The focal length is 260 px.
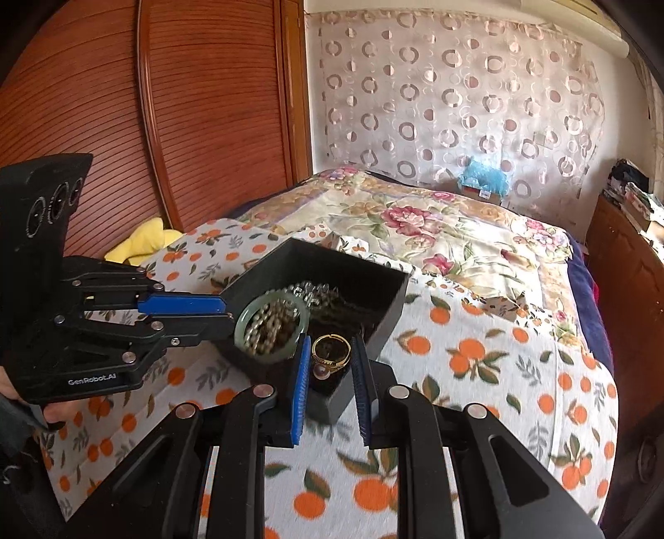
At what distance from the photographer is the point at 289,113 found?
109.6 centimetres

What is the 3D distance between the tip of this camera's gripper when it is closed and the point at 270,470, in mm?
108

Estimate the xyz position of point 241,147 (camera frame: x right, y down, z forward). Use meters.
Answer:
(-0.392, -0.583, 0.971)

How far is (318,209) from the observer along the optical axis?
3.413 ft

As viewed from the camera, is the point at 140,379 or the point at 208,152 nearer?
the point at 140,379

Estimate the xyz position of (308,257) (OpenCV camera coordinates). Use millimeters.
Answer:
(-22, -23, 255)

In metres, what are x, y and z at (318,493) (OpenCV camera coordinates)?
(-0.008, 0.143, 0.127)

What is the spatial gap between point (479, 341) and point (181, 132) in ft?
3.366

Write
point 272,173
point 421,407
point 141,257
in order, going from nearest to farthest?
point 421,407, point 141,257, point 272,173

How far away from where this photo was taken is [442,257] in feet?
2.562

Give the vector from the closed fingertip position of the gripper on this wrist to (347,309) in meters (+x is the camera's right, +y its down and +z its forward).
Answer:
(0.014, -0.010, 0.104)

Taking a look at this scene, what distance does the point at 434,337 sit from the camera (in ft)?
0.722

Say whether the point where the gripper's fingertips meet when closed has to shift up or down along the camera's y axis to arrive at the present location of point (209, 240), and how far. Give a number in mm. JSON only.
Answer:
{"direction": "up", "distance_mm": 102}

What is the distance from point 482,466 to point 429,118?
2013 millimetres

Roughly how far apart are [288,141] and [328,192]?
36.6cm

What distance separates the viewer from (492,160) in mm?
1434

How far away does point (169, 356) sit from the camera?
0.705 feet

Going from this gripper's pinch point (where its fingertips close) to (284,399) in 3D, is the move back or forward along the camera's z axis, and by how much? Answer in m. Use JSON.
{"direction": "back", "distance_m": 0.052}

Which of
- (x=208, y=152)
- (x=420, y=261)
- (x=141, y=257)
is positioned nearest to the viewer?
(x=141, y=257)

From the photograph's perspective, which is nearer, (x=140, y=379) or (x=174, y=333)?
(x=140, y=379)

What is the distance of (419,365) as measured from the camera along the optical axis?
0.200 metres

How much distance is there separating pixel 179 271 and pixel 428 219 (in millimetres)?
959

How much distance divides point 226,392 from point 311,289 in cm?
12.7

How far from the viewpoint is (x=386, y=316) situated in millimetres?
173

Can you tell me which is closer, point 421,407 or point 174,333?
point 421,407

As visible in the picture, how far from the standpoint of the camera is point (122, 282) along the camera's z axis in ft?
0.416

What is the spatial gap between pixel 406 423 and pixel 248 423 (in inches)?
1.80
